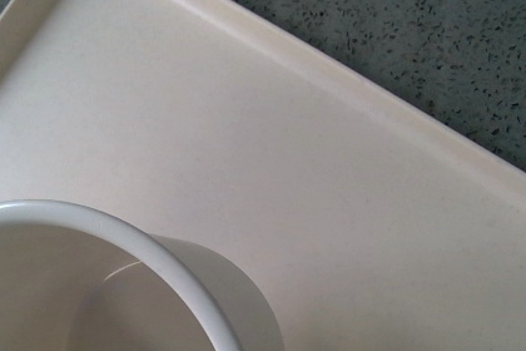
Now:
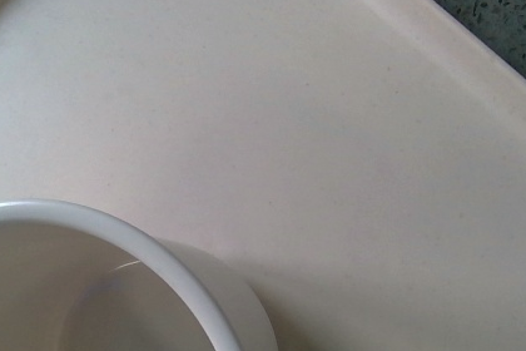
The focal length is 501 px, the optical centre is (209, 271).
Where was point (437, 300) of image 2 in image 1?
[362, 270]
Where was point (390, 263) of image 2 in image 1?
[320, 249]
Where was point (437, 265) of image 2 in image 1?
[357, 243]
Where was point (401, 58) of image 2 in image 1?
[300, 91]
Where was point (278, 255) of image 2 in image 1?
[234, 258]
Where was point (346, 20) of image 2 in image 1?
[253, 70]
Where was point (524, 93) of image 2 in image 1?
[394, 102]
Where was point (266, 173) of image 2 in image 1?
[213, 197]
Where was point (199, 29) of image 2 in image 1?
[143, 96]
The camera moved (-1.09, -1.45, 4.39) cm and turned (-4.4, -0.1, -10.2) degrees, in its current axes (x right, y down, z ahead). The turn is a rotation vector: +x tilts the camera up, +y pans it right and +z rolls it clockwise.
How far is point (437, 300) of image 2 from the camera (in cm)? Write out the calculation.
In image 1: (362, 270)
Lens distortion: small
Without the rotation = (362, 270) rotated by (4.4, 0.1, 10.2) degrees = (364, 259)
Parallax in x = 364 - 437 = -73 px
Pixels from centre = 364 - 209 = 155 px
Depth = (focal length * move right - pixels from centre * move ahead) / parallax = (501 * (-1.09) - 155 * 4.39) / (-73) = (-546.09 - 680.45) / (-73) = -1226.54 / (-73) = 16.8 cm
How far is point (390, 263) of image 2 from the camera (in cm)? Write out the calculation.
In image 1: (320, 249)
Lens distortion: small
Without the rotation = (320, 249) rotated by (4.4, 0.1, 10.2) degrees = (327, 231)
Parallax in x = 327 - 390 = -63 px
Pixels from centre = 327 - 209 = 118 px
Depth = (focal length * move right - pixels from centre * move ahead) / parallax = (501 * (-1.09) - 118 * 4.39) / (-63) = (-546.09 - 518.02) / (-63) = -1064.11 / (-63) = 16.9 cm
